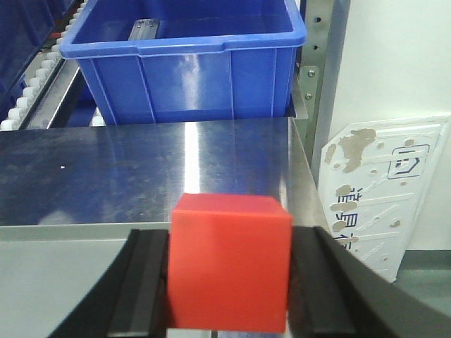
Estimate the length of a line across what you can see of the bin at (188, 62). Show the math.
Physical span ~ 31.1 cm
Endpoints: (78, 62), (294, 62)
Span in pixels = 294 - 78 = 216 px
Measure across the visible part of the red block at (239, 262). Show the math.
Physical span ~ 3.4 cm
Endpoints: (169, 259), (289, 265)
Span in pixels = sqrt((289 - 169)**2 + (265 - 259)**2) = 120 px
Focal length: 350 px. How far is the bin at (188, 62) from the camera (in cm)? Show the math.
Depth = focal length * physical span / span in pixels = 350 * 31.1 / 216 = 50.4 cm
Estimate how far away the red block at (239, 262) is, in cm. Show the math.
Depth = focal length * physical span / span in pixels = 350 * 3.4 / 120 = 9.9 cm
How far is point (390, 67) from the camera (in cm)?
79.8
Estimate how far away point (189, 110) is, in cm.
57.1
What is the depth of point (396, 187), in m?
0.99
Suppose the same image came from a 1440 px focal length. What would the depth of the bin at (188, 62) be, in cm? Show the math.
Depth = focal length * physical span / span in pixels = 1440 * 31.1 / 216 = 207.3 cm
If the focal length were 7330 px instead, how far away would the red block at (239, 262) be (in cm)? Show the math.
Depth = focal length * physical span / span in pixels = 7330 * 3.4 / 120 = 207.7 cm
